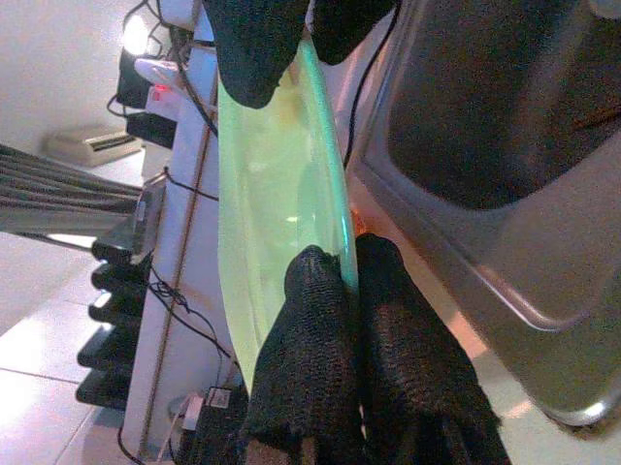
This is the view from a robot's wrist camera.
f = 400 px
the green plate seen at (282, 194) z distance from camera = 17 cm
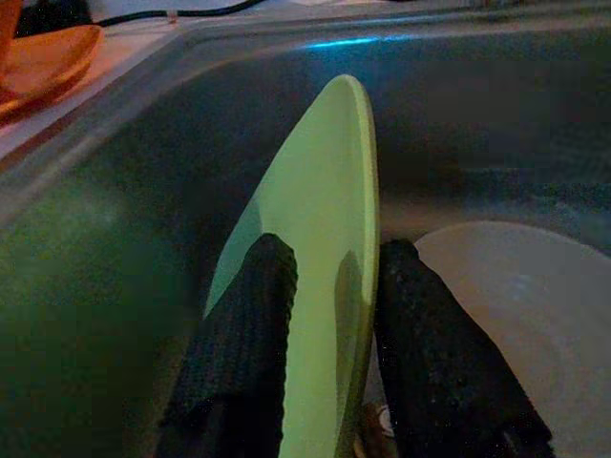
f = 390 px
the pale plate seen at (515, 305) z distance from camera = 30 cm
